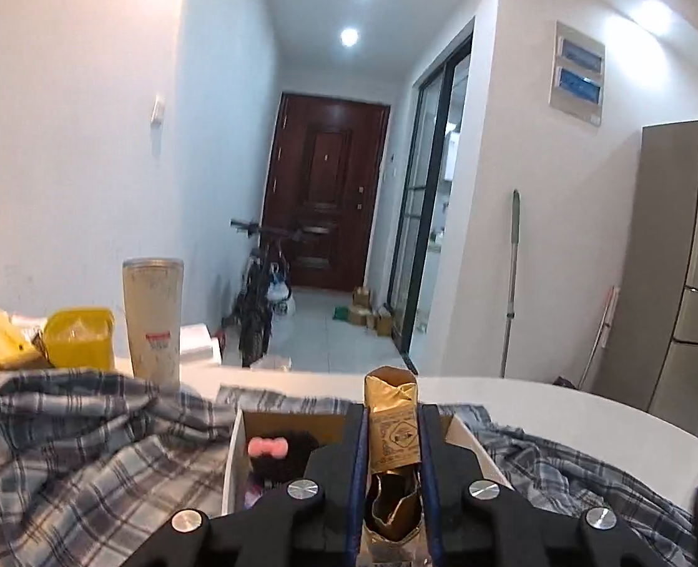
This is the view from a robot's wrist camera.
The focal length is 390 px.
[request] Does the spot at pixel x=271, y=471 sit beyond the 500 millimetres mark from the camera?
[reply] no
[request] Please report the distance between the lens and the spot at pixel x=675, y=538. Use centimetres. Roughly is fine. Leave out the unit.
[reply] 20
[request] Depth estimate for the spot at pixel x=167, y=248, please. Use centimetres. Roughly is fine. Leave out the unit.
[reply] 152
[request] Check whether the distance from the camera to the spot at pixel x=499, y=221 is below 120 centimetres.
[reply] no
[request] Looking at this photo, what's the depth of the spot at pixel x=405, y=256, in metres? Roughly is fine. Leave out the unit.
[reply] 2.96
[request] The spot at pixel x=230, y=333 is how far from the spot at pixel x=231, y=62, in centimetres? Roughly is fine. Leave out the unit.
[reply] 172
